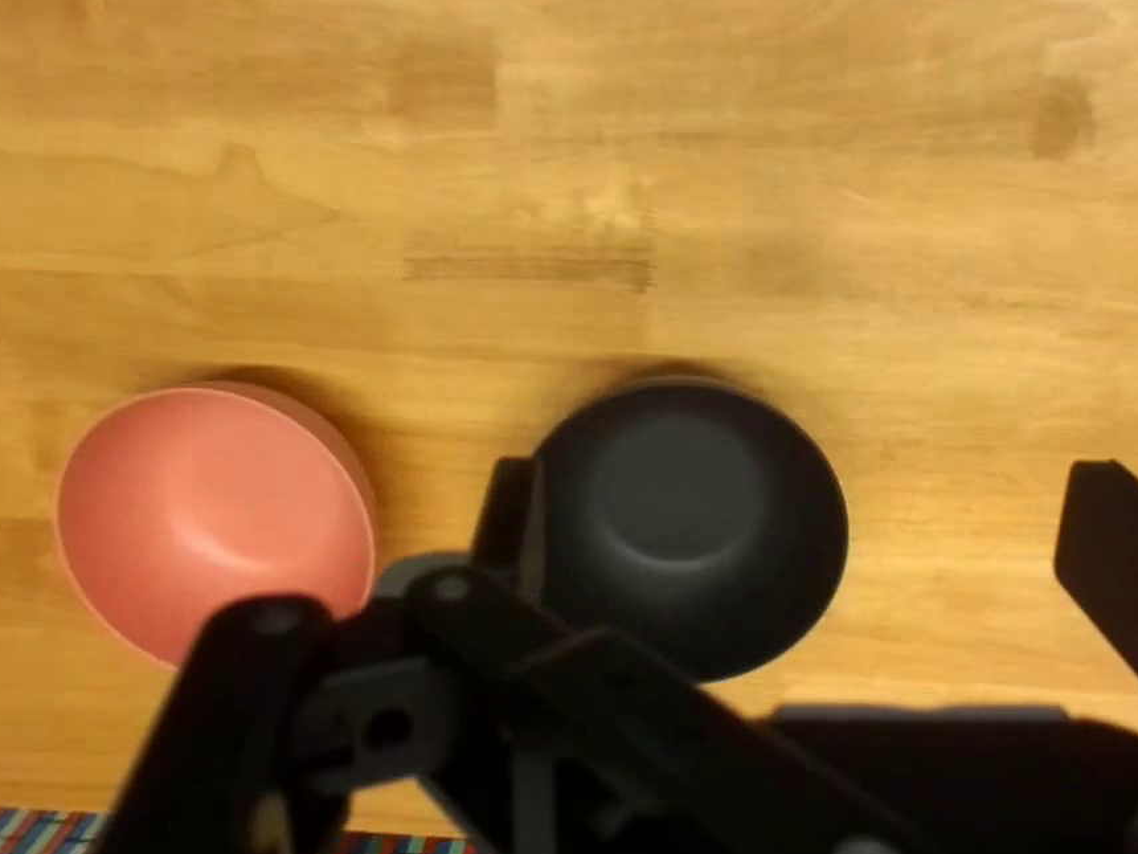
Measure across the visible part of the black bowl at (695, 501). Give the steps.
True span ≈ 17.6 cm
Opposite edges: (535, 455), (836, 587)
Span in the image = √((836 - 535)² + (587 - 455)²) = 329 px
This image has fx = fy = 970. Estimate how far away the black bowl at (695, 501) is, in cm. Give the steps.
Depth = focal length · true span / span in the image = 970 · 17.6 / 329 = 51.9 cm
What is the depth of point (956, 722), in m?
0.095
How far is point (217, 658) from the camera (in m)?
0.100
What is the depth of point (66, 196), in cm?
52.3
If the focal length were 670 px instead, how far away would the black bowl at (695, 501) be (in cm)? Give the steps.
Depth = focal length · true span / span in the image = 670 · 17.6 / 329 = 35.8 cm
